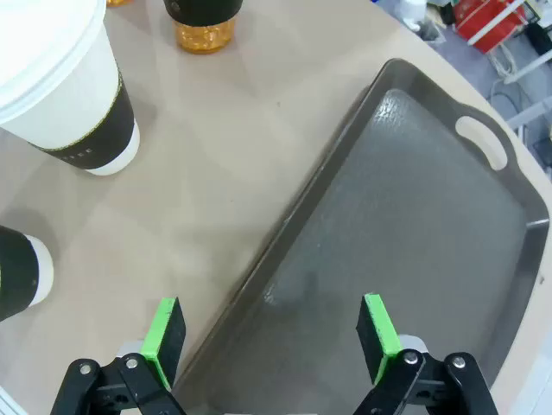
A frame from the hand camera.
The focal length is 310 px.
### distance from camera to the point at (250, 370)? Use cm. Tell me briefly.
Approximately 22.8 cm.

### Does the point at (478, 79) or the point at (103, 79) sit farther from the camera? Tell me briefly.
My answer is the point at (478, 79).

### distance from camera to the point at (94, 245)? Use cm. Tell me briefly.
The depth is 22.5 cm.

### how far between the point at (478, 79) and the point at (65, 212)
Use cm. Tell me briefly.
Roughly 209.0 cm.

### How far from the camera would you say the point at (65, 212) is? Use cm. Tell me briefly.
The camera is 22.4 cm from the point at (65, 212).

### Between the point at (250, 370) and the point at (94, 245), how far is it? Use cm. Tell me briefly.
I get 16.2 cm.

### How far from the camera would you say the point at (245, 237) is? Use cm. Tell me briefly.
Estimated at 24.7 cm.

